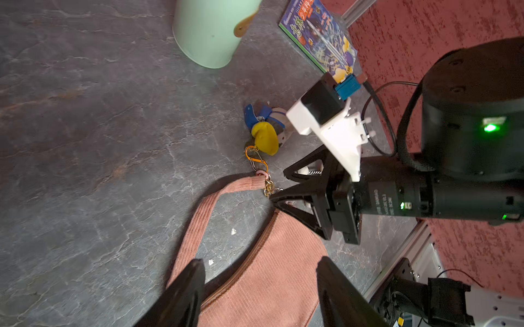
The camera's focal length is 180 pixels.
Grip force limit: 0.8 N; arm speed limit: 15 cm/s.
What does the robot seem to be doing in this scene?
A robot arm seems to be gripping a small keychain attached to a pink item on the table.
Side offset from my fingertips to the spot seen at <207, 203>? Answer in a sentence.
Lining my fingers up with the spot seen at <207, 203> takes a sideways move of 7.2 centimetres to the left.
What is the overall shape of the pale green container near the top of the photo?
Roughly cylindrical
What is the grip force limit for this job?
0.8 N
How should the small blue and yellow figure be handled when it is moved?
Hold it gently and avoid tugging hard on its thin cord.
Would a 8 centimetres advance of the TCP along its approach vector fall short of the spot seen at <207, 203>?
Yep
